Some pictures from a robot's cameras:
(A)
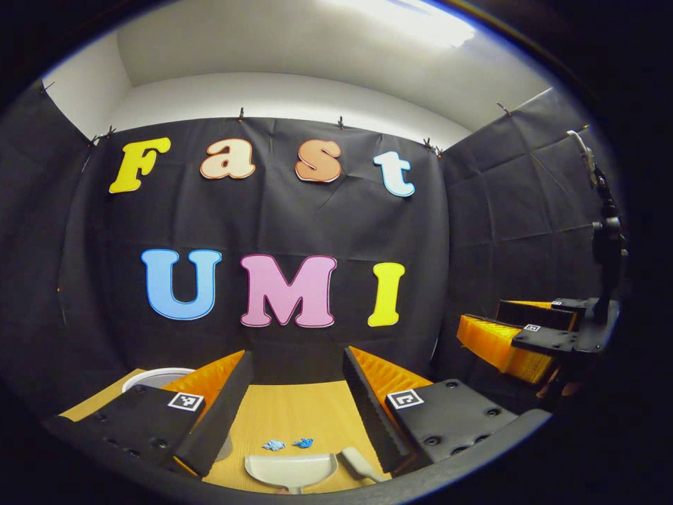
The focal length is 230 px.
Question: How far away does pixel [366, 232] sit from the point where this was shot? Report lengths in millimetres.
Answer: 692 millimetres

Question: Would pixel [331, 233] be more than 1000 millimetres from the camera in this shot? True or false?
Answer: False

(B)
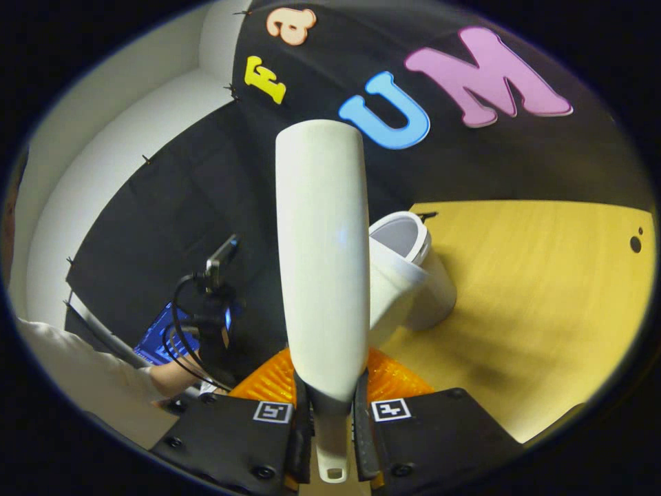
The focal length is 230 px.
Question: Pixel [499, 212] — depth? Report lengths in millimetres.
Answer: 563 millimetres

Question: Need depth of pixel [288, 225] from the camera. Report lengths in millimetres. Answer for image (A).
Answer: 615 millimetres

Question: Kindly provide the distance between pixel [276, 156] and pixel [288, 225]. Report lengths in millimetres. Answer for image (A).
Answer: 247 millimetres

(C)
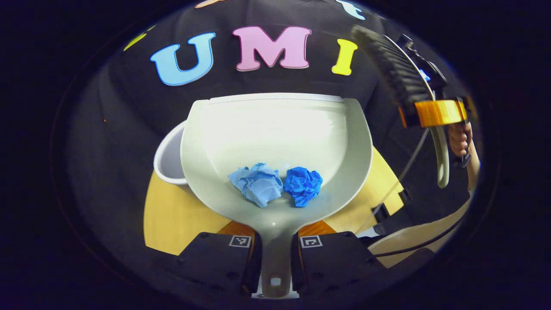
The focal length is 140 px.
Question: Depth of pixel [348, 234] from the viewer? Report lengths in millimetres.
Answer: 68 millimetres

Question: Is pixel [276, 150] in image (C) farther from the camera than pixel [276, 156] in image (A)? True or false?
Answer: False

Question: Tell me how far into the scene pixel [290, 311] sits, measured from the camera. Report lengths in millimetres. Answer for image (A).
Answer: 613 millimetres

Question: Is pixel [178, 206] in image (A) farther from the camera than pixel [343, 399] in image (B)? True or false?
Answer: True

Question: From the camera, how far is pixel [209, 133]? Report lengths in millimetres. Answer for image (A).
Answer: 539 millimetres

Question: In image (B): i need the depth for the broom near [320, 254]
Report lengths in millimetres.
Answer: 79 millimetres

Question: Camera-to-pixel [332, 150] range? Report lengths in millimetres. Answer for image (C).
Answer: 145 millimetres

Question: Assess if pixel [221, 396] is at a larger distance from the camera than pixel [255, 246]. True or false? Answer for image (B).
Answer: False

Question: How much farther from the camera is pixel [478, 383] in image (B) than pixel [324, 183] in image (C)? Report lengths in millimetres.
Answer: 166 millimetres

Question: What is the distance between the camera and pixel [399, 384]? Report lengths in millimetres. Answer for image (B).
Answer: 78 millimetres

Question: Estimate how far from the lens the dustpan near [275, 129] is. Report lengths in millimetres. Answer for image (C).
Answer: 146 millimetres

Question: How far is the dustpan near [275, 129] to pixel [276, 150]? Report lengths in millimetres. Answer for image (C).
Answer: 26 millimetres

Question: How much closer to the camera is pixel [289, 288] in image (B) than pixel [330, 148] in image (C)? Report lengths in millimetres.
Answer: 60 millimetres

